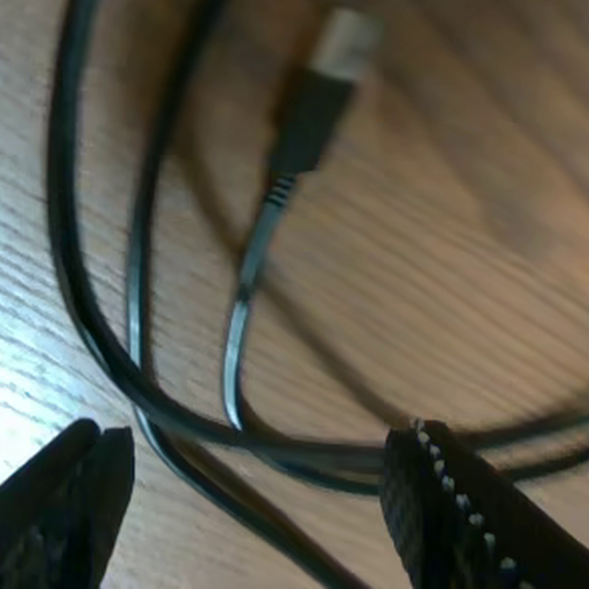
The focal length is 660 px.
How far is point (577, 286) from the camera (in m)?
0.169
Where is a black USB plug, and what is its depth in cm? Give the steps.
Position in the image: (320, 89)
Opposite edges: (278, 176), (359, 14)
Size in pixels = sqrt((359 - 278)^2 + (176 - 14)^2) = 181 px
True size: about 3.8 cm
Depth = focal length * true size / size in pixels = 660 * 3.8 / 181 = 13.9 cm
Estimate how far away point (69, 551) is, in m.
0.081
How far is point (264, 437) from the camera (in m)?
0.163
